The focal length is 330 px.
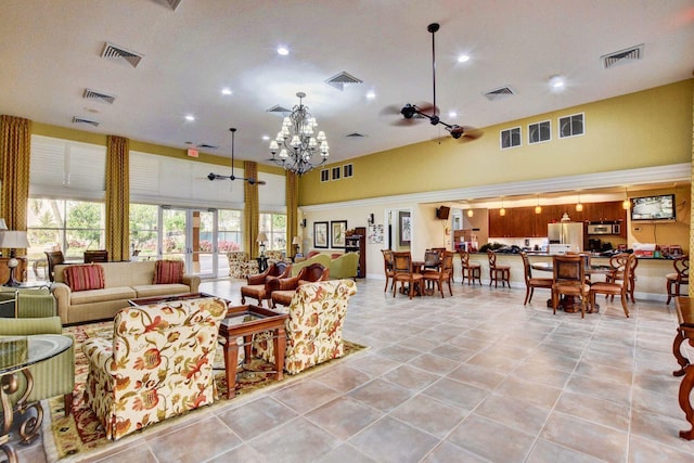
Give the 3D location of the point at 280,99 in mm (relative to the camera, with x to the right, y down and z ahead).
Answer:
(-1294, -2568, 6445)

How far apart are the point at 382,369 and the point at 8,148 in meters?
9.15

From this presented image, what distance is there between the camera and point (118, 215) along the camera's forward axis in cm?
873

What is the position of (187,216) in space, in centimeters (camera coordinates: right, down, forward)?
(-502, -48, 1043)

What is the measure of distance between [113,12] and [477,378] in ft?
18.7

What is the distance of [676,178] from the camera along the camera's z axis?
6000 millimetres

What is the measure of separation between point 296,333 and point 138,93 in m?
5.73

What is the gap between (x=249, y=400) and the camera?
2.72 meters

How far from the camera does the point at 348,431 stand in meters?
2.29

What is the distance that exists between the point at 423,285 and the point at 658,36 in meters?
5.42

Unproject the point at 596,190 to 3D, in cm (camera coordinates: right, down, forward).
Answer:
(553, -91, 735)

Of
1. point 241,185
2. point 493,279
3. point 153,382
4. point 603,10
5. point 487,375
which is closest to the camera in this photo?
point 153,382

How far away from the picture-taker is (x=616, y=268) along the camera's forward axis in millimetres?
5797

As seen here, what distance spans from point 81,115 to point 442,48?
7.61 meters

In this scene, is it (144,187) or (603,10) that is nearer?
(603,10)

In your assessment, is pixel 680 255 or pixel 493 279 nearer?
pixel 680 255

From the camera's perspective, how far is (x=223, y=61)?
5.02 m

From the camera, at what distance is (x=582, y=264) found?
540cm

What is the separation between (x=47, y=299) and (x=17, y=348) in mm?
1758

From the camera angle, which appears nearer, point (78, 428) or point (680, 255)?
point (78, 428)

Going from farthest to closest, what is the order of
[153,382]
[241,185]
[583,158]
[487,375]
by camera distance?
[241,185]
[583,158]
[487,375]
[153,382]

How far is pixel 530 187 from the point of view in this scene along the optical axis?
753cm

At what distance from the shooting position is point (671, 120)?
6.02 meters
